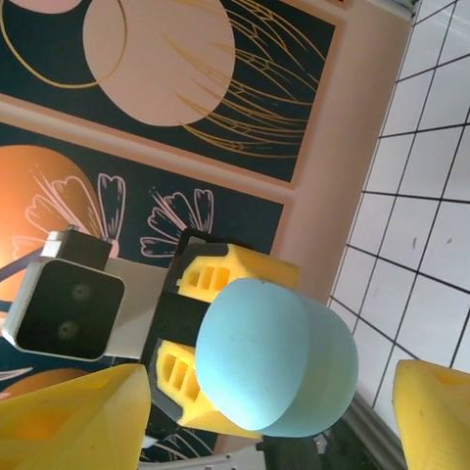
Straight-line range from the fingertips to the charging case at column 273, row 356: 1 centimeter.
